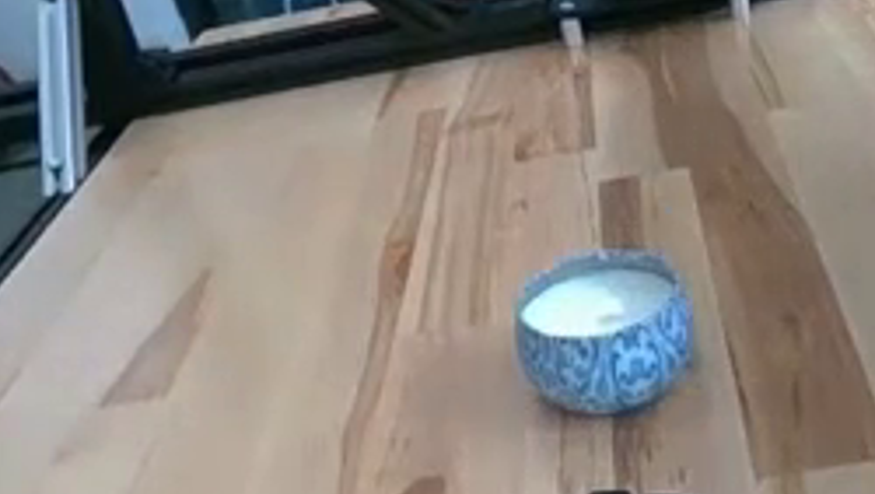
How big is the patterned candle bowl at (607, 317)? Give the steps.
Real size ≈ 6.0 cm
Edges: (516, 331), (691, 331)
Size in the image = 691 - 516 = 175 px
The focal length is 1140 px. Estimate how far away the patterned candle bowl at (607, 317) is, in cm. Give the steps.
Distance from the camera = focal length · real size / size in the image = 1140 · 6.0 / 175 = 39.1 cm
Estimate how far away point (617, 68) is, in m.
0.676
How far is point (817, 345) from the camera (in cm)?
41.0
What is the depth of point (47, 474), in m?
0.437
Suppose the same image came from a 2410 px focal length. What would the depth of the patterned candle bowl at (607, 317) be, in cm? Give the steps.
Distance from the camera = focal length · real size / size in the image = 2410 · 6.0 / 175 = 82.6 cm
